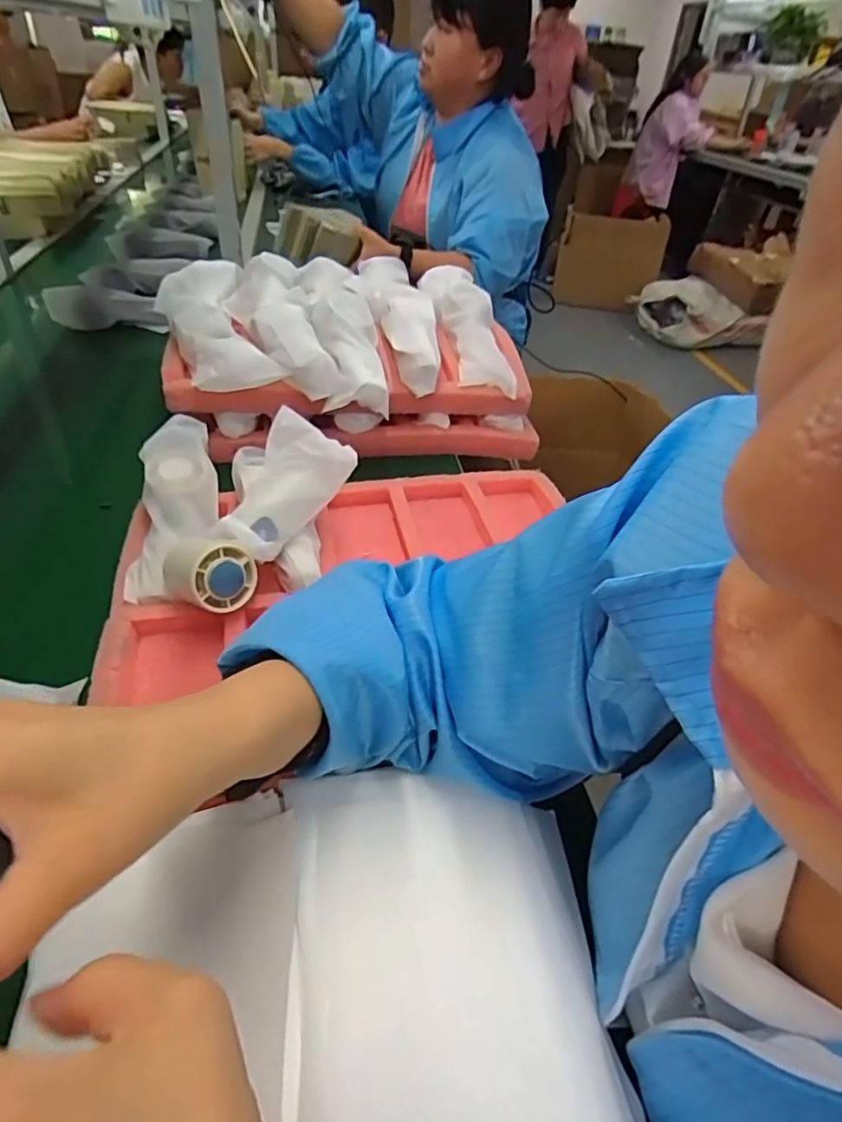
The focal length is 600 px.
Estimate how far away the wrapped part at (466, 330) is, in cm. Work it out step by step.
Edge pixels: (450, 265), (507, 397)
Actual size ≈ 18.7 cm
Size in pixels = √((507 - 450)² + (397 - 265)²) = 144 px
Distance = focal length · actual size / size in pixels = 600 · 18.7 / 144 = 77.9 cm
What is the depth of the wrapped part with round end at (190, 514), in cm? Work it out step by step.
Edge pixels: (189, 417), (189, 603)
Actual size ≈ 16.1 cm
Size in pixels = 603 - 417 = 186 px
Distance = focal length · actual size / size in pixels = 600 · 16.1 / 186 = 51.9 cm
